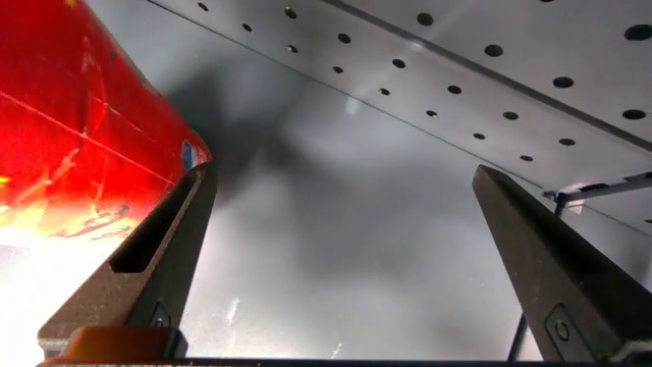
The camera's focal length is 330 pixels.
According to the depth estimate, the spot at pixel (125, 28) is 19.1 cm from the camera.
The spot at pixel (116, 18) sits 19.1 cm from the camera.
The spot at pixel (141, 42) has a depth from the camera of 19.0 cm.
